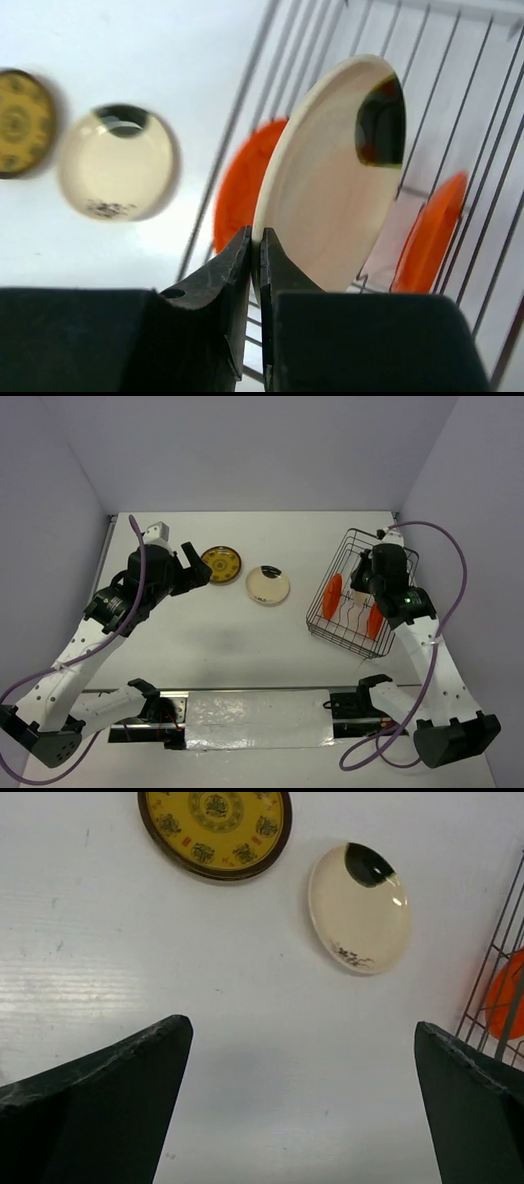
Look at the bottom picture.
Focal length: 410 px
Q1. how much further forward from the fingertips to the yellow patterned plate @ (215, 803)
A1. around 32.0cm

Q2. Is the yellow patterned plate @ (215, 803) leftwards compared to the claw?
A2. yes

